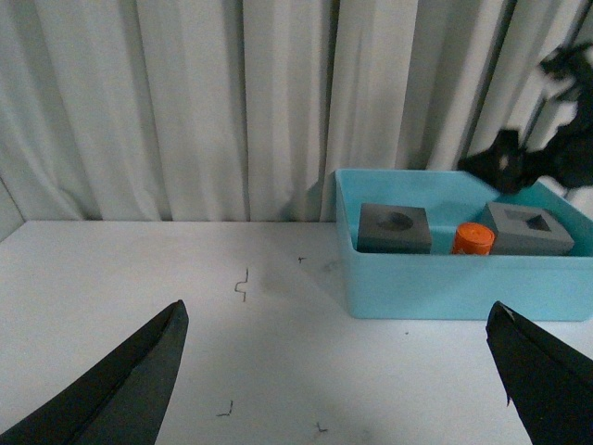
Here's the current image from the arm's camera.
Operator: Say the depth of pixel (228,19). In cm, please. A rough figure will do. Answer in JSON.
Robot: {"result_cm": 48}
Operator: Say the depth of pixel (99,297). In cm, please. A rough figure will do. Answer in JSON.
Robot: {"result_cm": 49}
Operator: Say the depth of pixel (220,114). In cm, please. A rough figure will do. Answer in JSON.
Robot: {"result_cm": 54}
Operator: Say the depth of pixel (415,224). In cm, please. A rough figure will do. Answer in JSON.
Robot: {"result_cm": 47}
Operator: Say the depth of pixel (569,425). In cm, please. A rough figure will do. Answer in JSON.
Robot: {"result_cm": 7}
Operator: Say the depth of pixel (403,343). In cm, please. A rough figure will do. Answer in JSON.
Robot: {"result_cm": 42}
